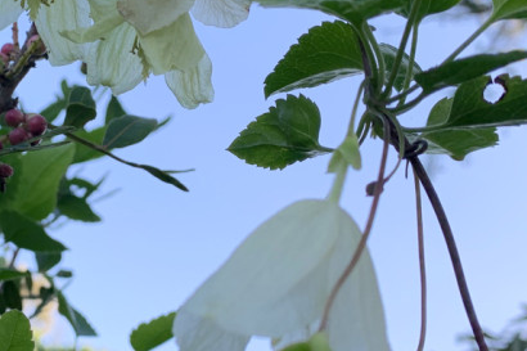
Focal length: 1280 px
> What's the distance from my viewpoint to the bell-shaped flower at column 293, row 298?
About 25.1cm from the camera.
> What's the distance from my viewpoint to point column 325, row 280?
About 25.3cm from the camera.
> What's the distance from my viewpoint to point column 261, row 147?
About 34.3cm from the camera.
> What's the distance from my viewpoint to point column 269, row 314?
About 24.8cm from the camera.
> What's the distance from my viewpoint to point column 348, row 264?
About 25.3cm from the camera.
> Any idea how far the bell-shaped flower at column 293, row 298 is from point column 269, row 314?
0.7cm
